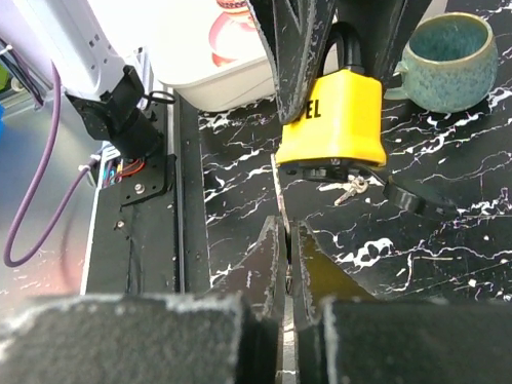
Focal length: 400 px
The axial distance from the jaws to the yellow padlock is 2 centimeters.
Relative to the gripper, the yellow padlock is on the right.
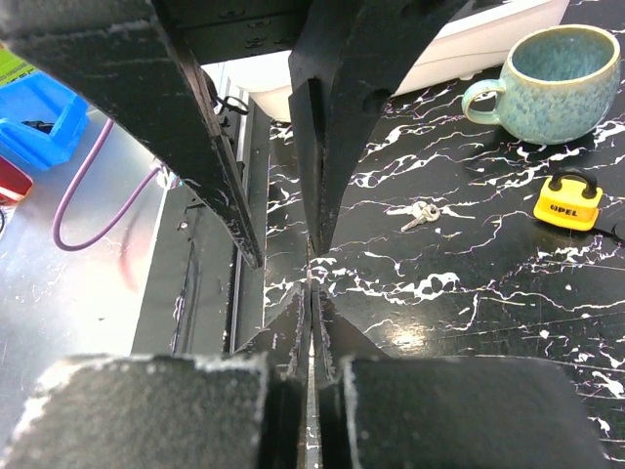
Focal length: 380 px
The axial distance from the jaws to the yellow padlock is 16 centimeters.
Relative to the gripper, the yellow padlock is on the right.
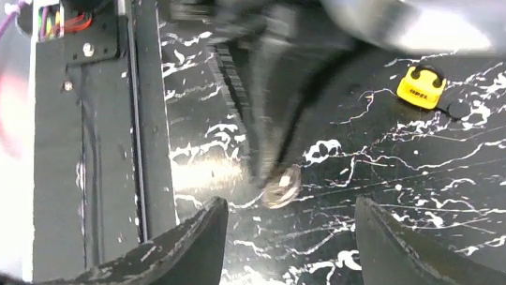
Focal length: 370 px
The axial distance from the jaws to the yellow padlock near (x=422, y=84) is 25 centimeters.
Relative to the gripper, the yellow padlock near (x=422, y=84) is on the right.
